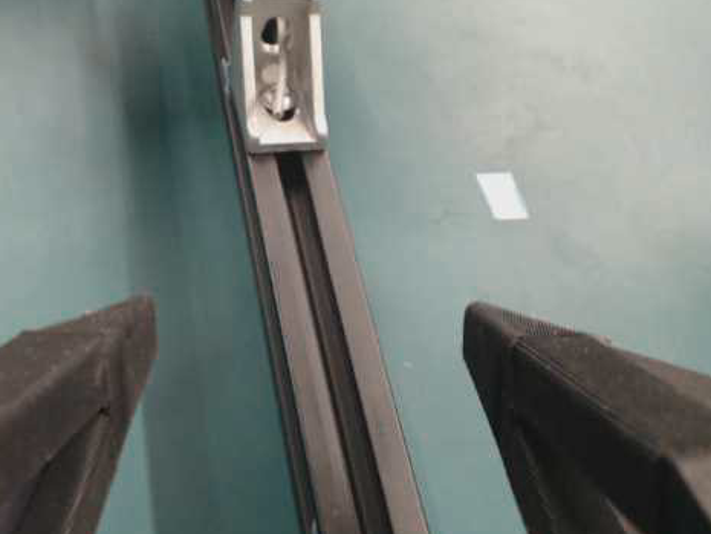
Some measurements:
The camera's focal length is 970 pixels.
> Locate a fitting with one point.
(280, 66)
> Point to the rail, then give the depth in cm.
(327, 380), 19.3 cm
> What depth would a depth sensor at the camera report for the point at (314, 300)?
20.4 cm
